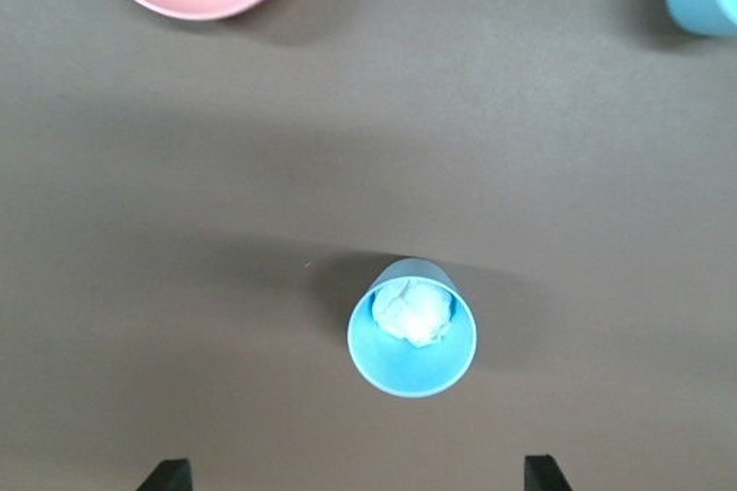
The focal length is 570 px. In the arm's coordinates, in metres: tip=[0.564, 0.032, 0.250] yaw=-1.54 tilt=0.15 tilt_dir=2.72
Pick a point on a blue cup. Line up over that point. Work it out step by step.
Blue cup: at (402, 368)
Going straight down, the gripper lands at: (398, 269)
Error right in the image ≈ 0.003 m
Error up in the image ≈ -0.063 m
Image right, in the arm's axes = (cos(yaw), sin(yaw)) = (cos(-1.54), sin(-1.54)) = (0.031, -1.000)
Image up, in the arm's axes = (-sin(yaw), cos(yaw)) = (1.000, 0.031)
Move = error right * image right + error up * image up = 0.003 * (0.031, -1.000) + (-0.063) * (1.000, 0.031) = (-0.063, -0.005) m
Goal = tip + move = (0.564, 0.032) + (-0.063, -0.005) = (0.501, 0.027) m
Length of the move = sqrt((-0.063)^2 + (-0.005)^2) = 0.063 m
Already lined up (within 0.02 m)? 0.063 >= 0.02, so no
